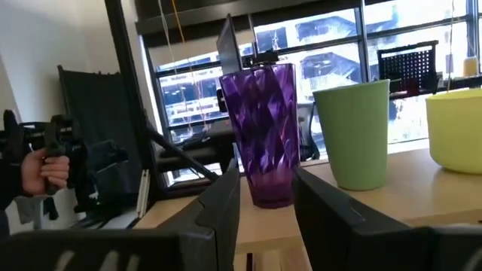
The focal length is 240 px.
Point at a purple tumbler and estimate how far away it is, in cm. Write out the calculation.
Pixel: (258, 87)
Edge pixels: (237, 145), (298, 130)
Span in the image = sqrt((298 - 237)**2 + (145 - 130)**2) = 63 px
Physical span ~ 6.9 cm
Depth = focal length * physical span / span in the image = 240 * 6.9 / 63 = 26.3 cm
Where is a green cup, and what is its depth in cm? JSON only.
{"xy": [352, 105], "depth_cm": 26.2}
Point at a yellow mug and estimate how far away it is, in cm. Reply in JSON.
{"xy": [454, 108], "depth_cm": 26.6}
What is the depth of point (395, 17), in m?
3.60
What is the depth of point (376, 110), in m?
0.26
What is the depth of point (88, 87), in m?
3.04
